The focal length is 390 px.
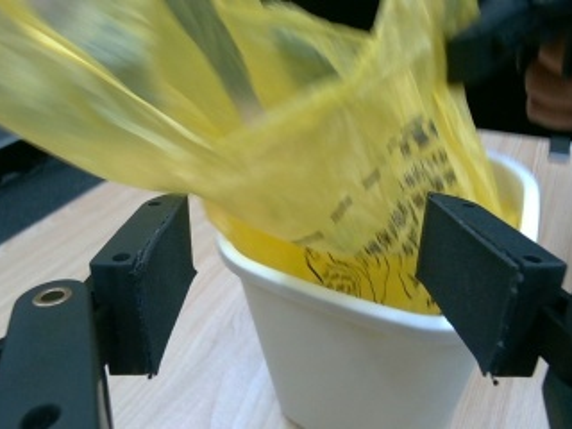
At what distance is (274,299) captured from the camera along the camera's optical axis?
176mm

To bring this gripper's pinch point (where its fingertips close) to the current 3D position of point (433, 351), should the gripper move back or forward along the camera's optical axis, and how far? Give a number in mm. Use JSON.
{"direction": "forward", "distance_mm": 37}

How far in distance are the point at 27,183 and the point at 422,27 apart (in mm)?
2290

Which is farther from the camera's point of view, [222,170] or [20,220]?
[20,220]

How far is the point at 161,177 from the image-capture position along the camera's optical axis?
0.364ft

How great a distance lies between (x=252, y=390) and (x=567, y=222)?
1.111 feet

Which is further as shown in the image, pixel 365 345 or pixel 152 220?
pixel 365 345

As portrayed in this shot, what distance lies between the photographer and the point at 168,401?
0.272m

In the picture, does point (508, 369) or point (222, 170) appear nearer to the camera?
point (508, 369)

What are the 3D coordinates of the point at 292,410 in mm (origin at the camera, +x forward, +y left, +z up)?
(244, -4, -123)

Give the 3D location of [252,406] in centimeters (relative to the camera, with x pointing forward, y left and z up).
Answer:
(26.4, 2.3, -13.2)

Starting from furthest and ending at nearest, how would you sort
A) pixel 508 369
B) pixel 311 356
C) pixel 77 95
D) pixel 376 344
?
pixel 311 356, pixel 376 344, pixel 77 95, pixel 508 369

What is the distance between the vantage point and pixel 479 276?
7.5 cm

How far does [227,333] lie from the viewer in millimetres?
315

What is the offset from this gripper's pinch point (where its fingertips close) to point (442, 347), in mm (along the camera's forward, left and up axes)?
(34, -53, -43)

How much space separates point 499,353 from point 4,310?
0.426 metres

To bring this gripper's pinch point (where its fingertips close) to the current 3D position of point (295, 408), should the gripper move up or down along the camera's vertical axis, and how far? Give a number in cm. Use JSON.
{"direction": "down", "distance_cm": 11.2}

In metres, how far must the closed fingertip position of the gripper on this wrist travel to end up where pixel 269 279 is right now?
0.051

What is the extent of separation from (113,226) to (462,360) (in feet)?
1.327

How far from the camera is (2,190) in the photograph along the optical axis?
75.91 inches

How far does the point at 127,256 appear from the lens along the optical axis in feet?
0.242

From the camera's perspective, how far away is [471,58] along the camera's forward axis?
0.536ft

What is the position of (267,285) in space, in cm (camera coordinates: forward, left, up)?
(16.2, 0.8, -3.0)

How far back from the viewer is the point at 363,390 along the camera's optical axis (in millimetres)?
184

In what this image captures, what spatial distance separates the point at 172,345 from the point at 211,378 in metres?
0.048

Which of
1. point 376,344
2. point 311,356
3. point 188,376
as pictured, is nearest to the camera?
point 376,344

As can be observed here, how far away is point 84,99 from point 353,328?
12.5cm
